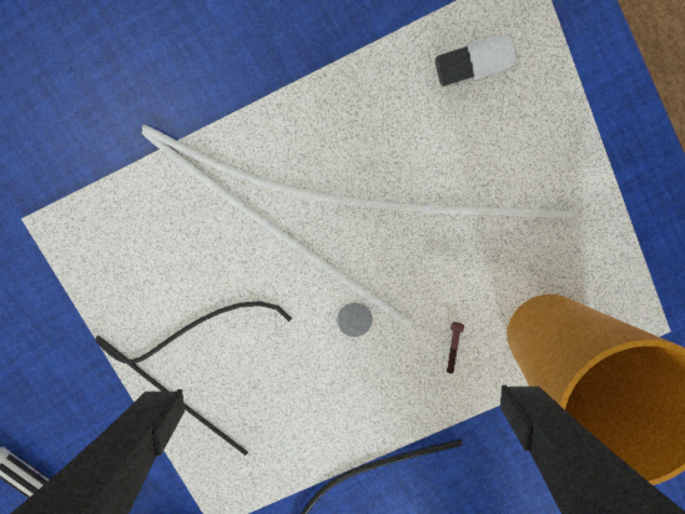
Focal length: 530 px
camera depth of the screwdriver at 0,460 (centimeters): 36.1
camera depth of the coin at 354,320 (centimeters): 35.2
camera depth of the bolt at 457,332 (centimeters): 35.1
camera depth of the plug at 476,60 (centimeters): 30.3
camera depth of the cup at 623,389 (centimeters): 31.0
